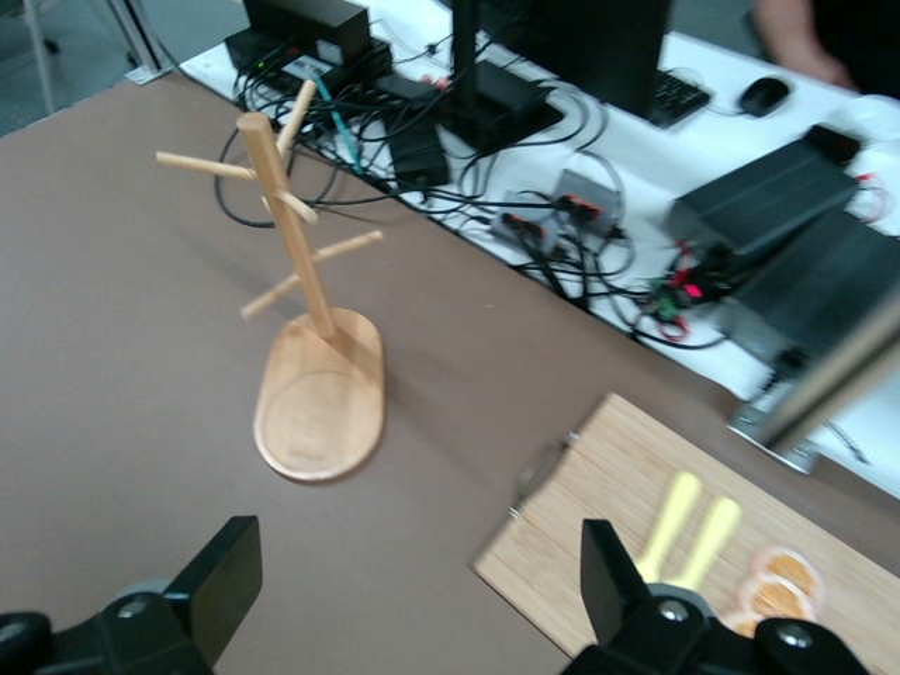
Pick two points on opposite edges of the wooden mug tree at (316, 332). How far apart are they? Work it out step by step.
Physical span ~ 33.8 cm
Edge pixels: (241, 117), (361, 462)
Apparent span = sqrt((361 - 241)**2 + (462 - 117)**2) = 365 px
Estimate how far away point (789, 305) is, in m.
0.616
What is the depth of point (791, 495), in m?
0.541
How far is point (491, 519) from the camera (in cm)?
53.4
